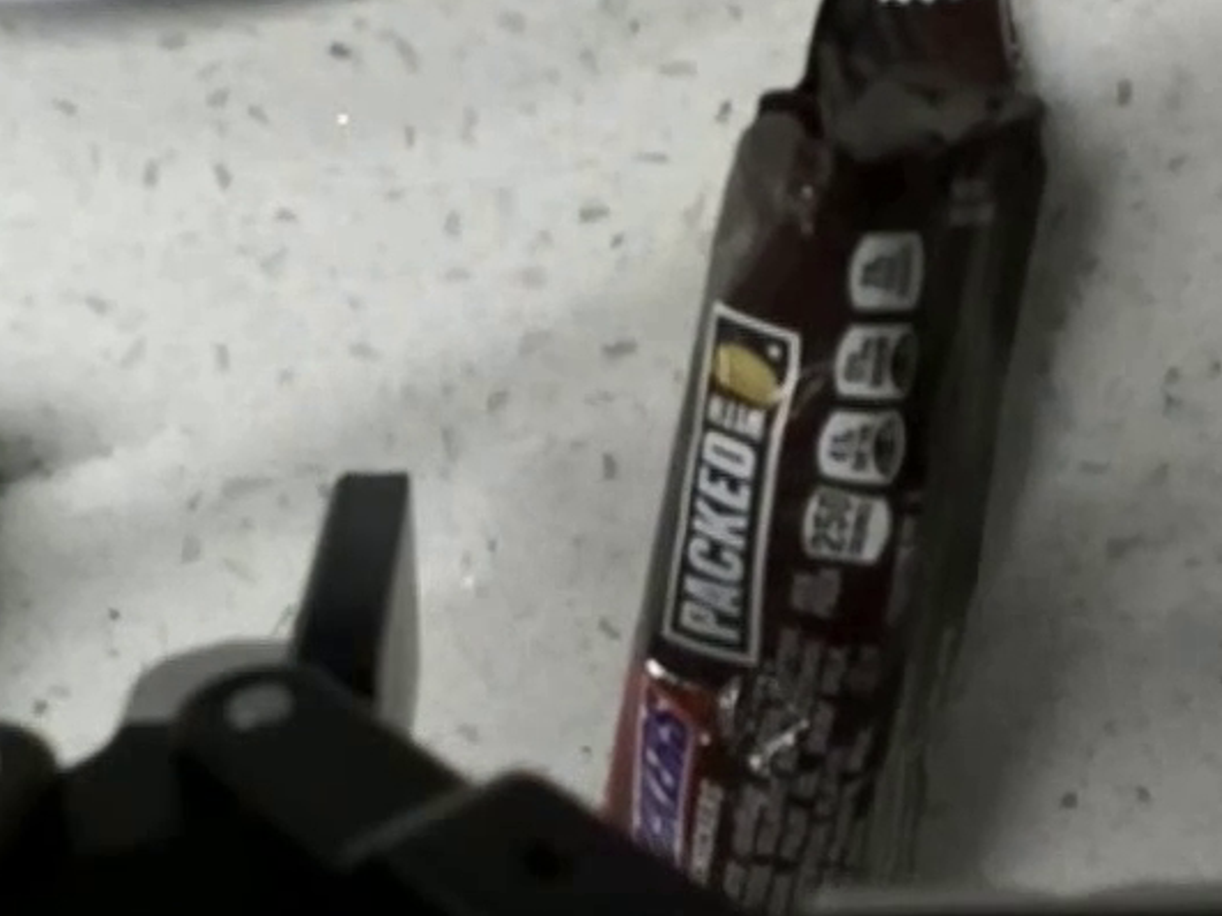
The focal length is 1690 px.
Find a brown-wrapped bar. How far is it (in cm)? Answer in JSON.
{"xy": [889, 166], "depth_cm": 15.1}
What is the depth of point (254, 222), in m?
0.185
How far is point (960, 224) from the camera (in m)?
0.157
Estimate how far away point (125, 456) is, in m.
0.194
